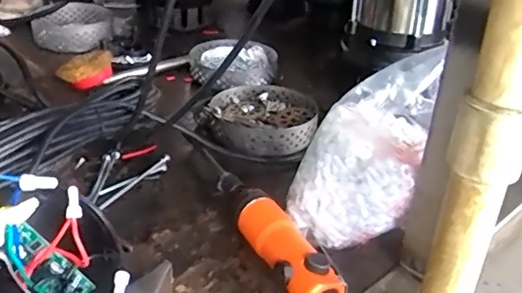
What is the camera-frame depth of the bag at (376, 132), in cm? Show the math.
Opposite edges: (420, 51), (335, 248)
True size across the view ≈ 19.3 cm
Size in the image = √((420 - 335)² + (248 - 51)²) = 215 px
Focal length ≈ 550 px
Distance = focal length · true size / size in the image = 550 · 19.3 / 215 = 49.4 cm
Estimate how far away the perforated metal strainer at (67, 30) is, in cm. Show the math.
Opposite edges: (31, 27), (112, 27)
True size across the view ≈ 13.9 cm
Size in the image = 112 - 31 = 81 px
Distance = focal length · true size / size in the image = 550 · 13.9 / 81 = 94.4 cm
